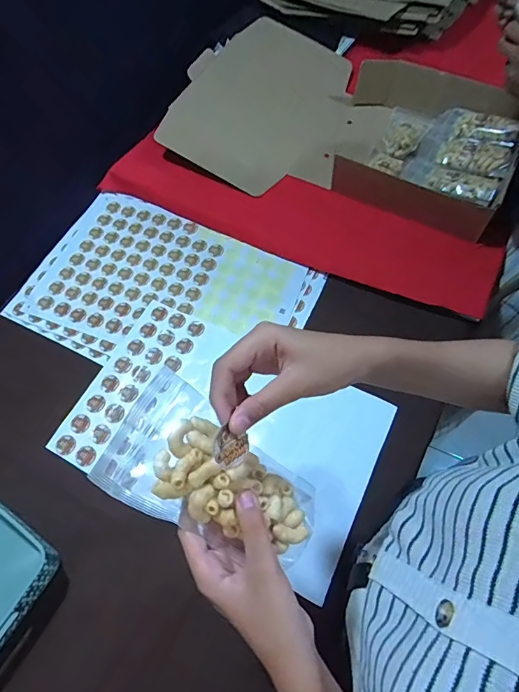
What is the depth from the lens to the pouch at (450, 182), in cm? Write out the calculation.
Edges: (402, 168), (498, 194)
Real size across the line of sight ≈ 19.1 cm
Size in the image = sqrt((498 - 402)^2 + (194 - 168)^2) = 99 px
Focal length ≈ 420 px
Distance = focal length * real size / size in the image = 420 * 19.1 / 99 = 81.0 cm
